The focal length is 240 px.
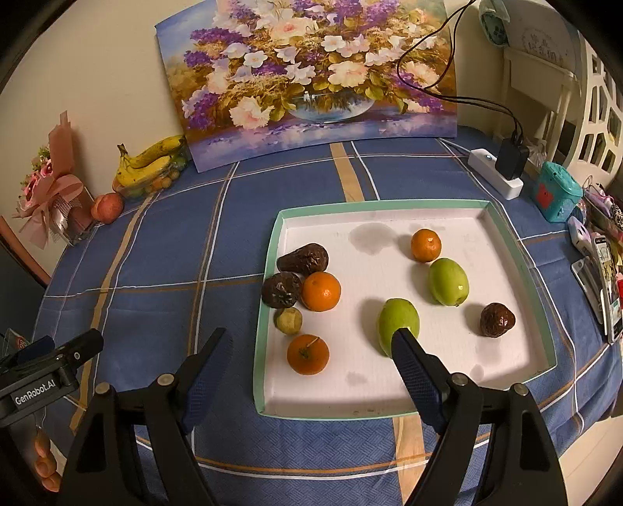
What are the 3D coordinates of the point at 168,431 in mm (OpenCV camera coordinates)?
(-40, 46, 46)

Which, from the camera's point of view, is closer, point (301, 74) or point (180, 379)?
point (180, 379)

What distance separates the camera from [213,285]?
0.271 meters

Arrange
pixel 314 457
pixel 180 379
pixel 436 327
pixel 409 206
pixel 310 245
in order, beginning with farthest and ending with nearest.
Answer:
pixel 409 206, pixel 310 245, pixel 436 327, pixel 314 457, pixel 180 379

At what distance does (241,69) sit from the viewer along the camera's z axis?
311 mm

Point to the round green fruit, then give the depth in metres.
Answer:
(398,321), 0.179 metres

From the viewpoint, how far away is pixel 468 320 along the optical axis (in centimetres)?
19.6

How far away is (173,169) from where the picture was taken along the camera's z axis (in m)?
0.436

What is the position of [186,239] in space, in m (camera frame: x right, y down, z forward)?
(-0.189, -0.042, 0.327)

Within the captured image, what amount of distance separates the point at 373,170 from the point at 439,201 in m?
0.127

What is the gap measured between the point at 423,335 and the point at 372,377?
2.42 inches

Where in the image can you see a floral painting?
(312, 77)

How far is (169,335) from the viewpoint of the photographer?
240 millimetres

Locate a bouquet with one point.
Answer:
(50, 195)

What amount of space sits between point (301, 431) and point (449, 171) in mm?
419

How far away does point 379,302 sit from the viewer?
0.740 ft

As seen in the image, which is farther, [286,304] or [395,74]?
[395,74]

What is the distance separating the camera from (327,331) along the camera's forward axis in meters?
0.218

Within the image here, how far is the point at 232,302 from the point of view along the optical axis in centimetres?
25.4

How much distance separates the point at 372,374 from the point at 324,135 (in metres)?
0.416
